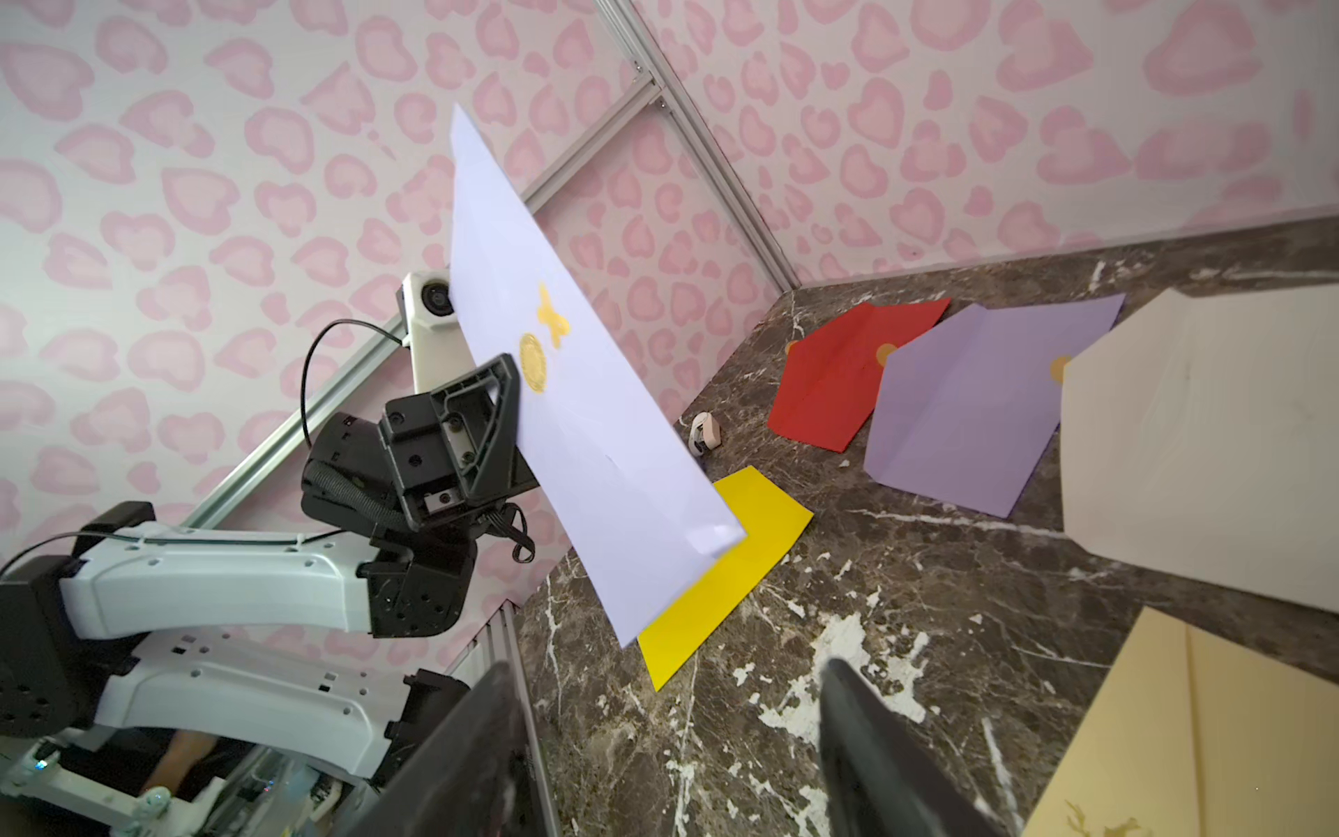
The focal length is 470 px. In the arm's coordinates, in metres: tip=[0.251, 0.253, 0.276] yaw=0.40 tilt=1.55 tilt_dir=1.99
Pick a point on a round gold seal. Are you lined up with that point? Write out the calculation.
Round gold seal: at (533, 363)
Going straight down, the gripper lands: below the picture
Offset right in the picture ≈ -0.039 m
Offset up in the picture ≈ 0.132 m
Picture right, in the arm's axes = (cos(yaw), sin(yaw)) = (cos(0.40), sin(0.40)) = (0.921, 0.389)
Picture up, in the arm's axes = (-sin(yaw), cos(yaw)) = (-0.389, 0.921)
Move = offset right × picture right + offset up × picture up = -0.039 × (0.921, 0.389) + 0.132 × (-0.389, 0.921) = (-0.087, 0.106) m
New position = tip + move = (0.251, 0.253) + (-0.087, 0.106) = (0.164, 0.359) m
Length of the move = √((-0.087)² + 0.106²) = 0.137 m
Lined up (within 0.02 m)? 0.137 ≥ 0.02, so no
